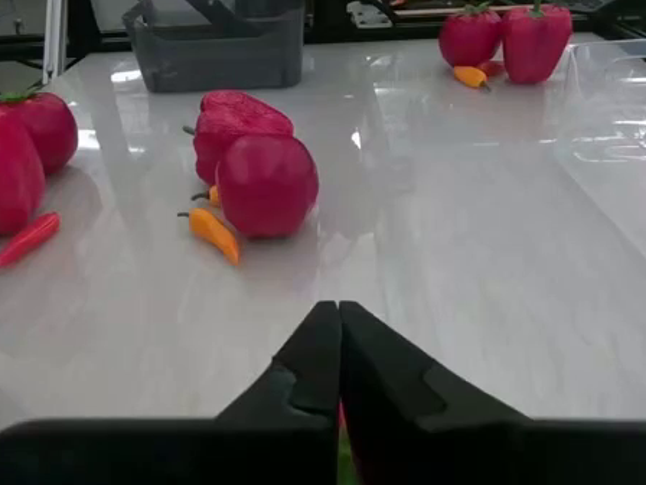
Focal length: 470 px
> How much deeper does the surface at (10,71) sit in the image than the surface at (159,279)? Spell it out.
Four hundred three millimetres
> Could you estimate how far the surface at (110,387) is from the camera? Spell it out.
Two hundred eighteen millimetres
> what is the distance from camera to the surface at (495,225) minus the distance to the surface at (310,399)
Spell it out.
Two hundred fifty-two millimetres
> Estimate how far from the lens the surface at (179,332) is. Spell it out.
Two hundred forty-five millimetres
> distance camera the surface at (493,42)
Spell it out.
Five hundred twenty-three millimetres
